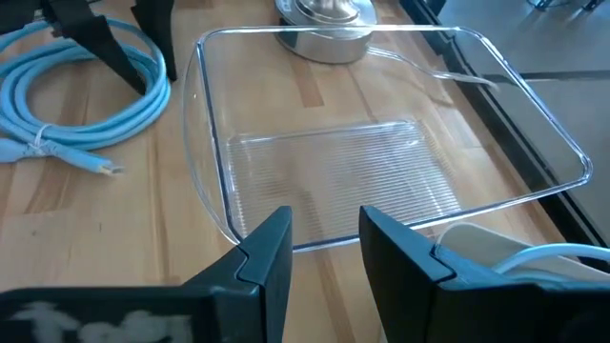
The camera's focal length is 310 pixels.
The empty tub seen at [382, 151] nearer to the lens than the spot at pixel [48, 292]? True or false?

False.

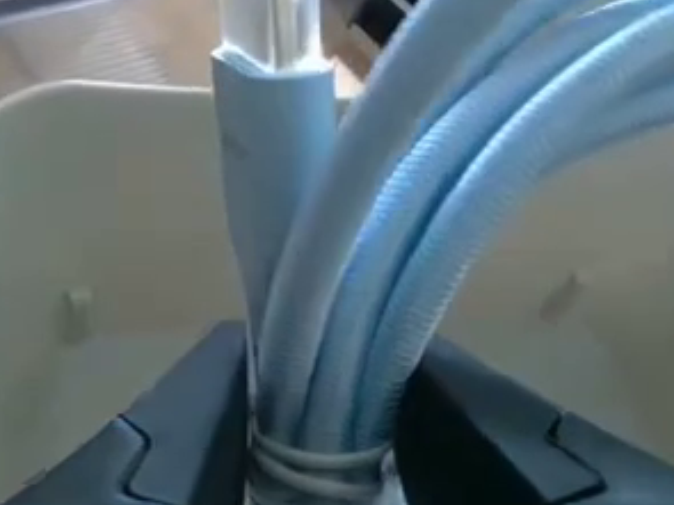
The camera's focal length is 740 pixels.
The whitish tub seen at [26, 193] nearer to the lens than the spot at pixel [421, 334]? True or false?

False.

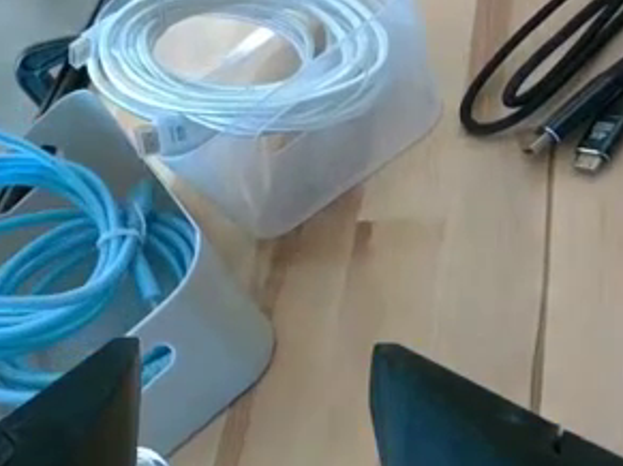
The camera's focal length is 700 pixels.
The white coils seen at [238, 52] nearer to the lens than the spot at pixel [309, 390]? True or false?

False.

